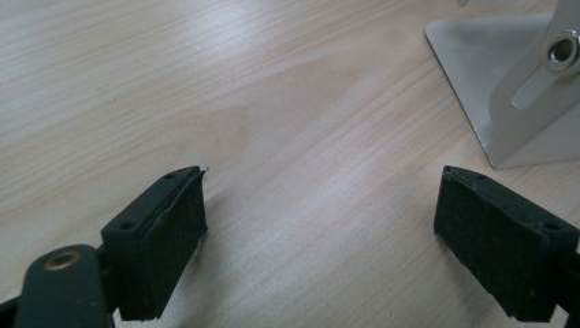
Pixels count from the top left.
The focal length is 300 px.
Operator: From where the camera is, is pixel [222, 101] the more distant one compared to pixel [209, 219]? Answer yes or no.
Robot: Yes.
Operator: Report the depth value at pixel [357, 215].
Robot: Roughly 10.6 cm.
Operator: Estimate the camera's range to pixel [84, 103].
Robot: Roughly 13.0 cm.
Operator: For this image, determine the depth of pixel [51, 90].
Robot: Roughly 13.3 cm.
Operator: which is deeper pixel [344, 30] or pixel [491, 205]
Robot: Pixel [344, 30].
